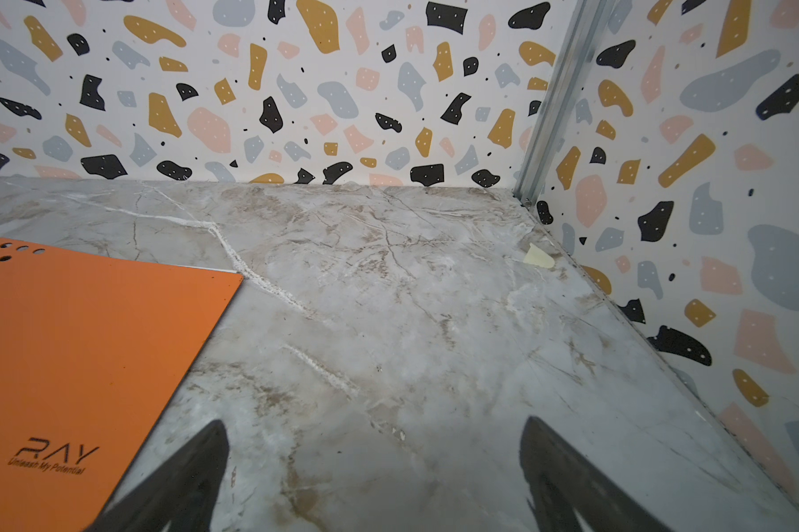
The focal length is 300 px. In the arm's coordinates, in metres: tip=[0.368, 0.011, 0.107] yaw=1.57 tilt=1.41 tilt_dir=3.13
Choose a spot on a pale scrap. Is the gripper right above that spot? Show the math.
Pale scrap: pixel (537, 256)
Where the gripper would land: (361, 531)
Offset right in the picture ~ 0.191 m
Offset up in the picture ~ 0.227 m
Picture right, in the arm's axes = (cos(yaw), sin(yaw)) = (cos(1.57), sin(1.57)) = (0.001, 1.000)
Picture up, in the arm's axes = (-sin(yaw), cos(yaw)) = (-1.000, 0.001)
Move = offset right * picture right + offset up * picture up = 0.191 * (0.001, 1.000) + 0.227 * (-1.000, 0.001) = (-0.227, 0.191) m
Goal = tip + move = (0.368, 0.011) + (-0.227, 0.191) = (0.141, 0.202) m
Distance to move = sqrt((-0.227)**2 + 0.191**2) = 0.297 m
Lined up (within 0.02 m)? 0.297 >= 0.02, so no
